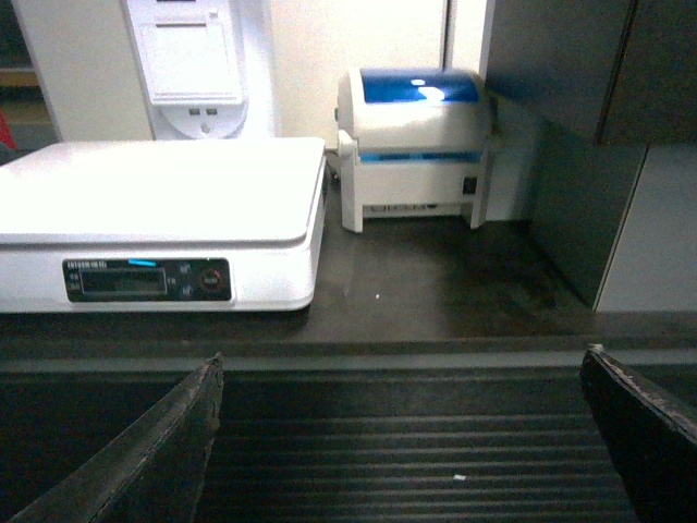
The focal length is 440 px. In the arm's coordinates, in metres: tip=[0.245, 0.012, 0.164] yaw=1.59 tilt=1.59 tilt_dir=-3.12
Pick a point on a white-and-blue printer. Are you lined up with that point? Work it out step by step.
White-and-blue printer: pixel (414, 142)
Where the gripper would land, going straight down: below the picture
Offset right in the picture: about 0.050 m
Offset up in the picture: about 0.409 m
Picture right, in the arm's axes = (cos(yaw), sin(yaw)) = (cos(1.59), sin(1.59)) = (-0.019, 1.000)
Picture up, in the arm's axes = (-sin(yaw), cos(yaw)) = (-1.000, -0.019)
Move = offset right * picture right + offset up * picture up = 0.050 * (-0.019, 1.000) + 0.409 * (-1.000, -0.019) = (-0.410, 0.042) m
New position = tip + move = (0.245, 0.012) + (-0.410, 0.042) = (-0.165, 0.054) m
Distance to move = sqrt((-0.410)^2 + 0.042^2) = 0.412 m
Lined up (within 0.02 m)? 0.412 >= 0.02, so no
